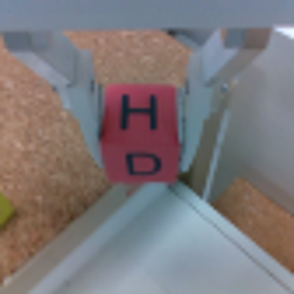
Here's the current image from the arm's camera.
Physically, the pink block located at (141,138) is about fifty millimetres in length.
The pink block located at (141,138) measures thirty-five millimetres across.
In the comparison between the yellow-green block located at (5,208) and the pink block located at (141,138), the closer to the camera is the pink block.
